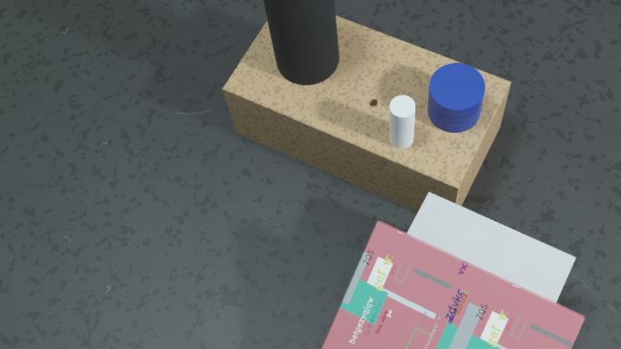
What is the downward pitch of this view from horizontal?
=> roughly 63°
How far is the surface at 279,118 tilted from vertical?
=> roughly 1°
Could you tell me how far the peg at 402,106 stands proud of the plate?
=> roughly 29 millimeters
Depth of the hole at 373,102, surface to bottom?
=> roughly 5 millimeters
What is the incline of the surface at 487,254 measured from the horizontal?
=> roughly 0°
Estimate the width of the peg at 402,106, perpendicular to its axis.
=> roughly 11 millimeters
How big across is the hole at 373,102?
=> roughly 4 millimeters
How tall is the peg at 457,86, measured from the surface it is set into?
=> roughly 20 millimeters
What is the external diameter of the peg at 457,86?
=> roughly 24 millimeters
